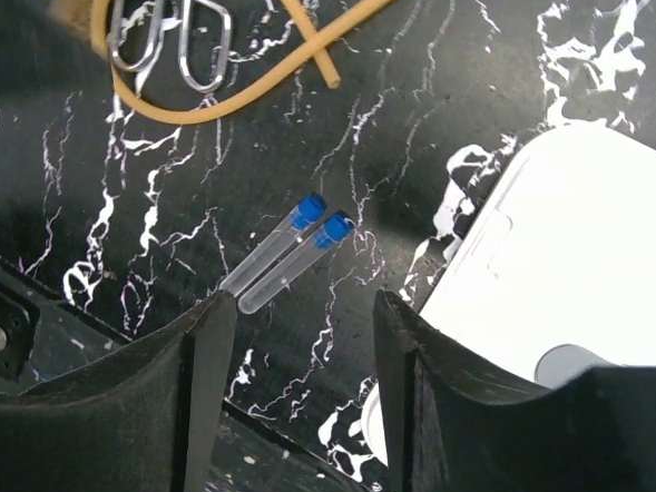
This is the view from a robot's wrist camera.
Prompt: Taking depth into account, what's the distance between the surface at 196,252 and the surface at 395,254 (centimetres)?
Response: 12.5

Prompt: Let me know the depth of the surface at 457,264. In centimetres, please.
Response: 24.8

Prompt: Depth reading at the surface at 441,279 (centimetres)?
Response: 25.3

